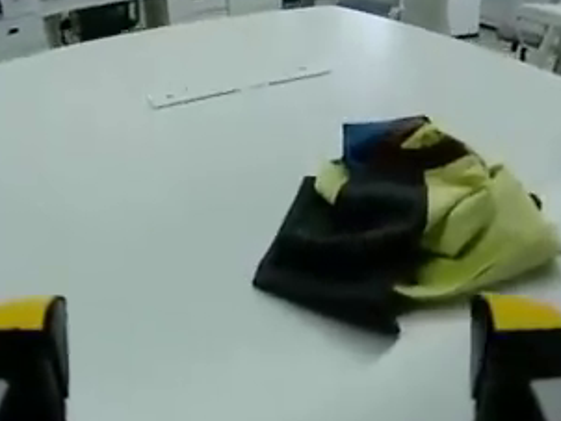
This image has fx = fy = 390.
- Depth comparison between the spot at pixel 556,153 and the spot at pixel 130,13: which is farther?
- The spot at pixel 130,13.
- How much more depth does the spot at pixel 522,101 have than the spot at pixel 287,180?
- 0.149 metres.
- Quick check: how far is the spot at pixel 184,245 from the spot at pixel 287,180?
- 0.120 metres.
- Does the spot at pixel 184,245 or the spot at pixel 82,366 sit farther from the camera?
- The spot at pixel 184,245.
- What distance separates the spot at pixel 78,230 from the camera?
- 0.307 metres.
